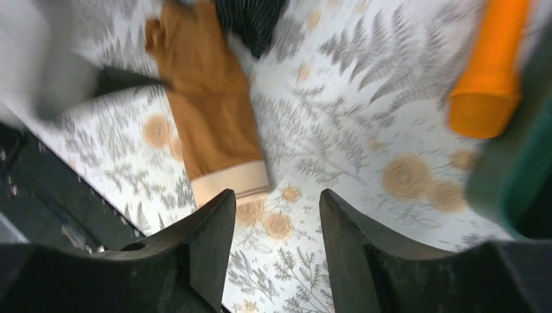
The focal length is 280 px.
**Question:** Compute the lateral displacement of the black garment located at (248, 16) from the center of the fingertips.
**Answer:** left 0.032m

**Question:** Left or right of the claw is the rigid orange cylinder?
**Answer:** right

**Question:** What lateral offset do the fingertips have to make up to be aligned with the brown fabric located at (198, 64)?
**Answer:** left 0.086m

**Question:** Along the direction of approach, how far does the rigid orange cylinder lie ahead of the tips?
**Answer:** 0.103m

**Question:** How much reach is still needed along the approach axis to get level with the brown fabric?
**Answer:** 0.190m

